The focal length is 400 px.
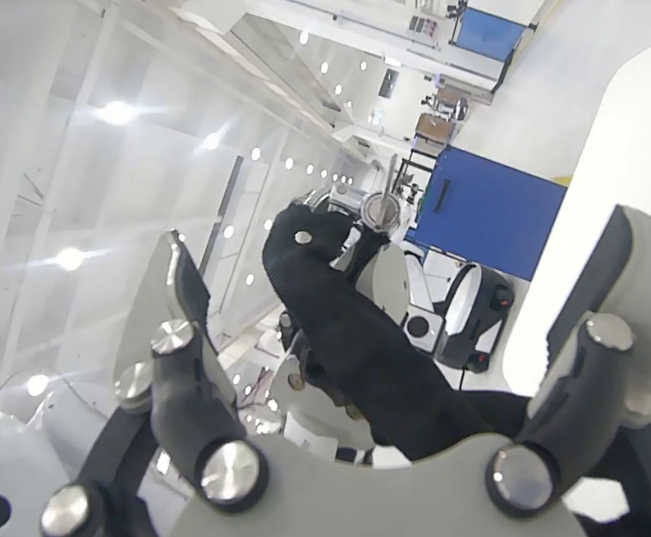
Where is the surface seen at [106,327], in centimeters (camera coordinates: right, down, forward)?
(-228.5, 58.6, 424.9)

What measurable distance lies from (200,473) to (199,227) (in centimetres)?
507.2

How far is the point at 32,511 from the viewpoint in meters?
0.33

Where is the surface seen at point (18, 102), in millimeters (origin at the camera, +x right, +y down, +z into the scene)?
(-2102, -1116, 2536)

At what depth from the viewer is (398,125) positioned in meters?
4.96

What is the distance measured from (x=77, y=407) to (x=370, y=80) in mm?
5158

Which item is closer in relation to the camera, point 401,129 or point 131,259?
point 131,259

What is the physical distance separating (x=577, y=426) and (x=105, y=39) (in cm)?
372.5

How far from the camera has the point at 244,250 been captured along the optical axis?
5.82 metres

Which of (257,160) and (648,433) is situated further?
(257,160)

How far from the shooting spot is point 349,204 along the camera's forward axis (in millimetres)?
189

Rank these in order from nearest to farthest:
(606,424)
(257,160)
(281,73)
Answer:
(606,424)
(281,73)
(257,160)

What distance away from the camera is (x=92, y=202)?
3.44 metres

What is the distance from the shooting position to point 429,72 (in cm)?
397.9

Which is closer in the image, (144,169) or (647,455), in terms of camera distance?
(647,455)

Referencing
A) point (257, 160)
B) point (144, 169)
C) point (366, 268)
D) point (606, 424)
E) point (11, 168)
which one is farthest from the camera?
point (257, 160)

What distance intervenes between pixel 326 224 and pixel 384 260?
0.110 feet

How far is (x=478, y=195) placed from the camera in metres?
1.30

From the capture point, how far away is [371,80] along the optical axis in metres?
4.86

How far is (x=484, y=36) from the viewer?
3.72 m

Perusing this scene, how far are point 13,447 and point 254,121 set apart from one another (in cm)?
509.5

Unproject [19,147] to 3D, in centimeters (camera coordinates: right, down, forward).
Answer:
(-217.0, -84.4, 268.5)

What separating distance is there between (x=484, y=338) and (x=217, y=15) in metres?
3.42
